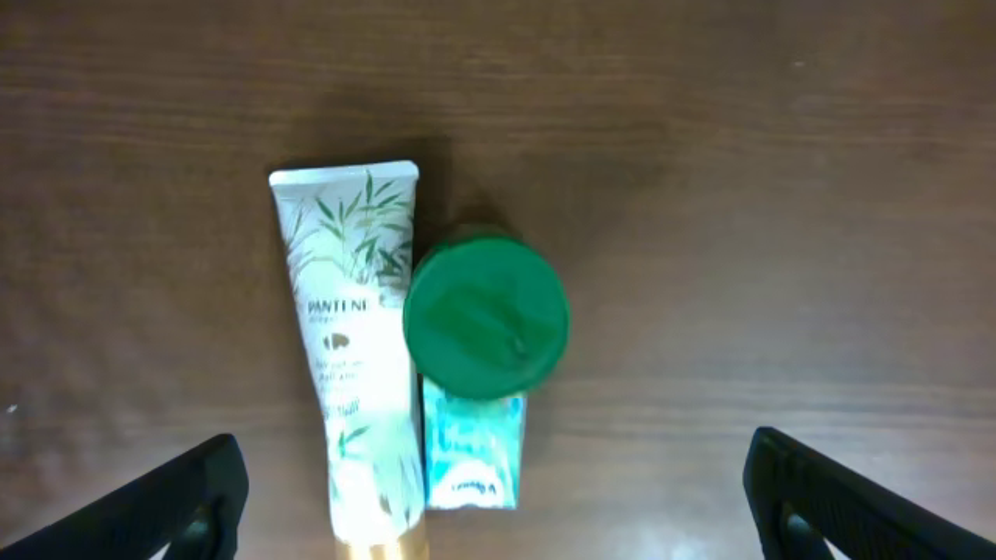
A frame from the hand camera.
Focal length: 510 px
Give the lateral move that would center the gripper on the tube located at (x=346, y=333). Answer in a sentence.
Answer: It comes to 7.2 cm left.
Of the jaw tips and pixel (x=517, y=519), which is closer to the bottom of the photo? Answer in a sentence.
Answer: Pixel (x=517, y=519) is nearer the bottom of the photo than the jaw tips.
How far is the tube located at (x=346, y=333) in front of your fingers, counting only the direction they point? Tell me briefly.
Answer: 13.1 cm or so.
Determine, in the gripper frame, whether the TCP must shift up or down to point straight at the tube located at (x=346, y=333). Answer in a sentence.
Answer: Shift down.
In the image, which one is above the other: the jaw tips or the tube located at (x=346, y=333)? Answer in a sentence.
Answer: The tube located at (x=346, y=333) appears above the jaw tips in the image.
